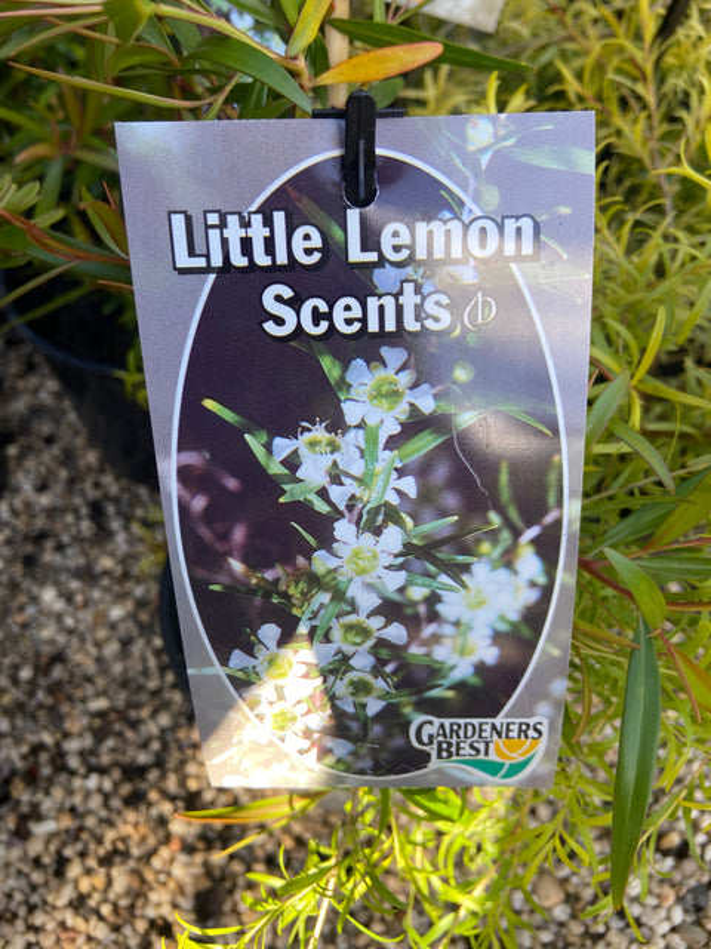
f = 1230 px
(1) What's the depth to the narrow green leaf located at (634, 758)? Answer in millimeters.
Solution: 244mm
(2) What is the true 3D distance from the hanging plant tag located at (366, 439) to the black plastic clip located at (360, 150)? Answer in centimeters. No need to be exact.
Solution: 6cm
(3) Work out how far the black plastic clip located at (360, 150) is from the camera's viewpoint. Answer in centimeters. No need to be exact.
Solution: 22cm
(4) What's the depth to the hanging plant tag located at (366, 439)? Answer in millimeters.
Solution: 243mm
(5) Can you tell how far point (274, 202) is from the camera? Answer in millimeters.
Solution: 225mm
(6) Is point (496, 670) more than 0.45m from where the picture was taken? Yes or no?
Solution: no
